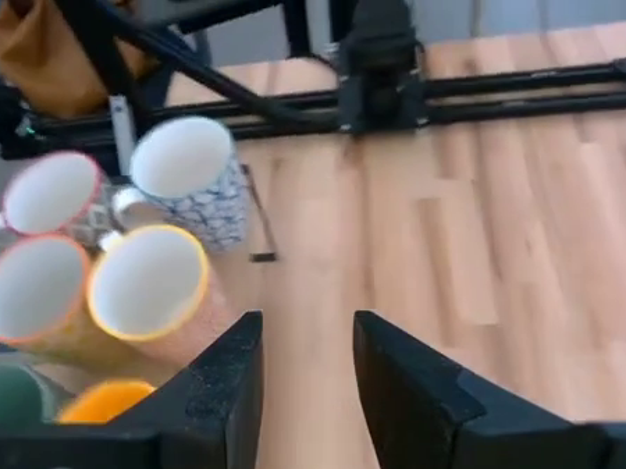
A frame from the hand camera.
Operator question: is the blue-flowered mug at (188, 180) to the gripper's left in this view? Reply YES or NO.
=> YES
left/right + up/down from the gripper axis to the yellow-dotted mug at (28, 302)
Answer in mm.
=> left by 179, down by 88
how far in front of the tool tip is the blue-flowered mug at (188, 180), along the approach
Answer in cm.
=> 24.3
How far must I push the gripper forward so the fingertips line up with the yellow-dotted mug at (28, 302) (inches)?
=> 7.2
